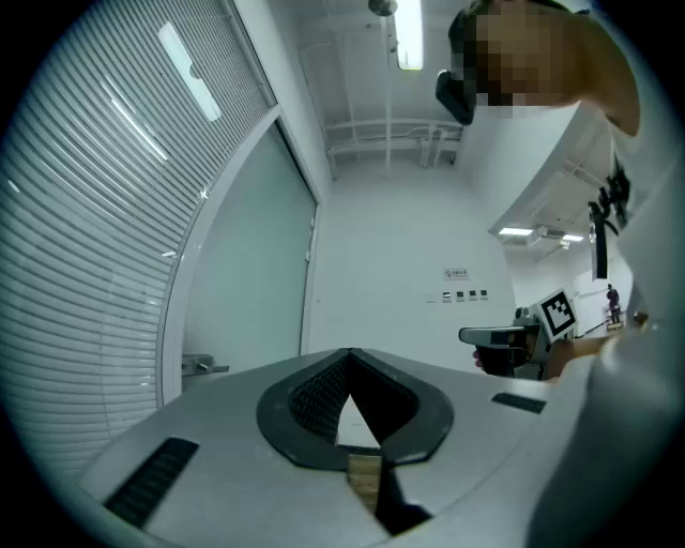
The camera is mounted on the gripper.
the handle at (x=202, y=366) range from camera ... 397 mm
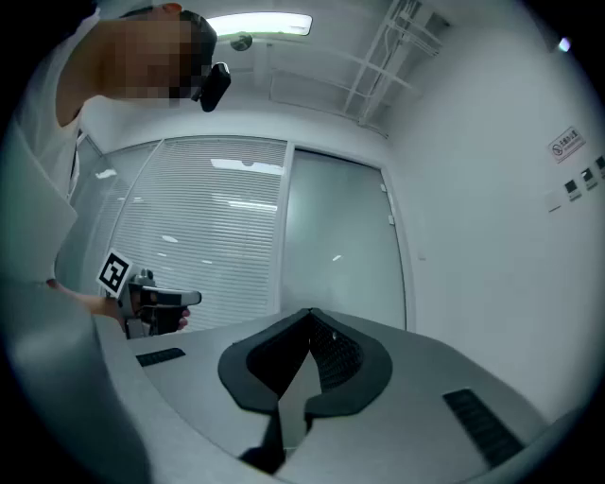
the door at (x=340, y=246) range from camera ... 930 mm
